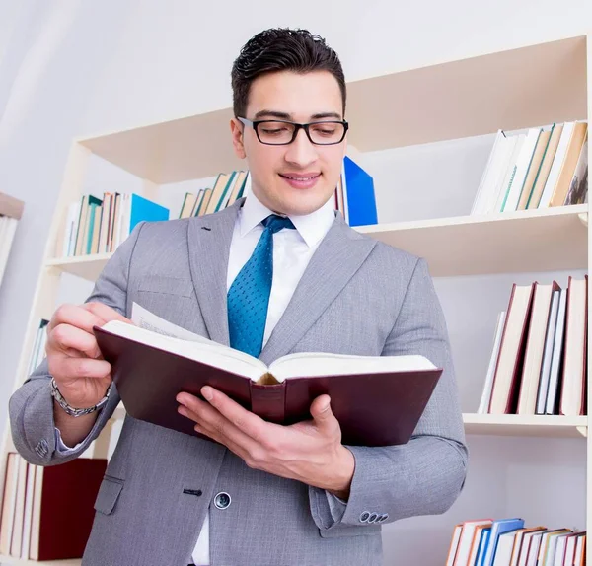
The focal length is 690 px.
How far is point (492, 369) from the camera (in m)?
1.604
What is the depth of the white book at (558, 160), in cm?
163.3
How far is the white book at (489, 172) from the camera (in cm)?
171.6
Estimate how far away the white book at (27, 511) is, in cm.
203.3
